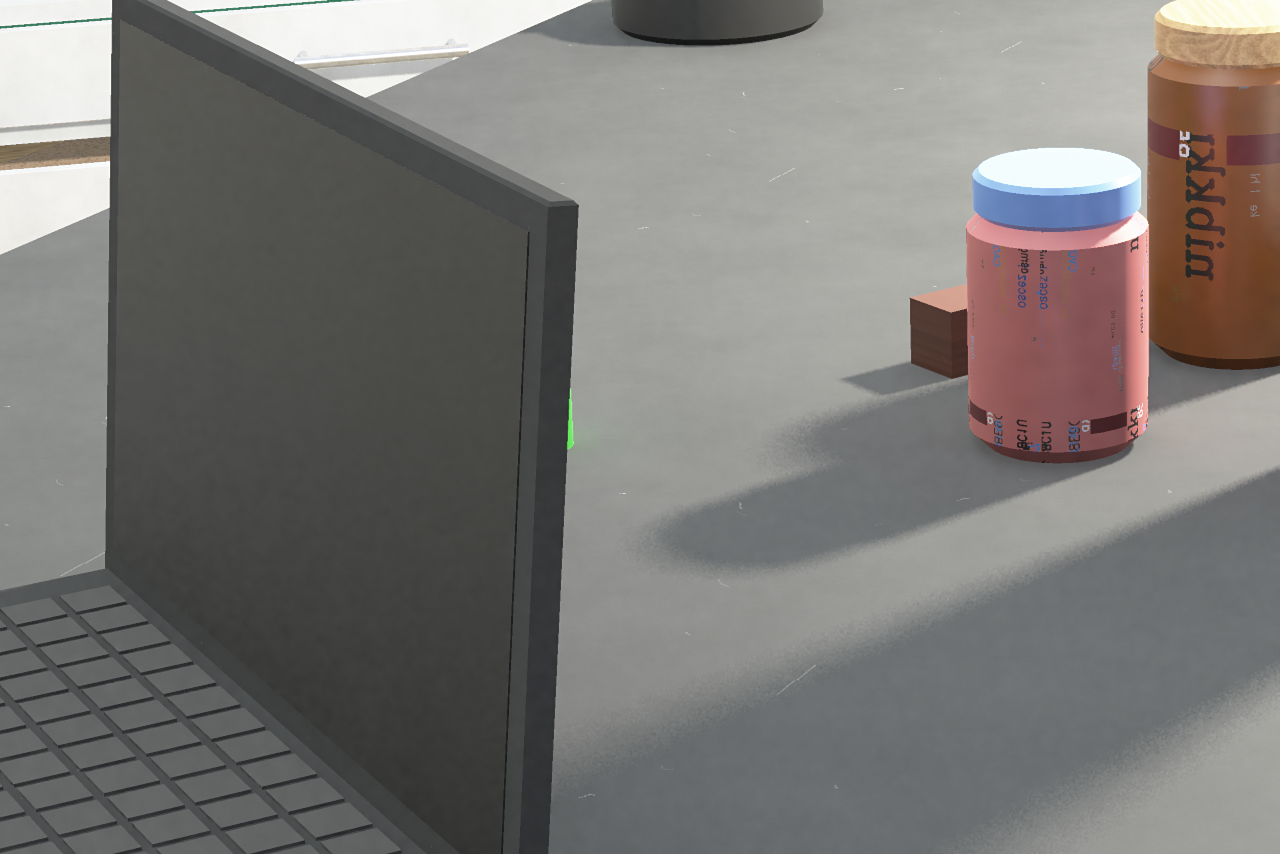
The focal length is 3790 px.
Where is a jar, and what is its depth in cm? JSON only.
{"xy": [1057, 305], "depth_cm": 125.0}
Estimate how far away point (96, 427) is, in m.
1.35
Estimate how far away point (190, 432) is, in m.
1.10
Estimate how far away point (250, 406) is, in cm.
105.8
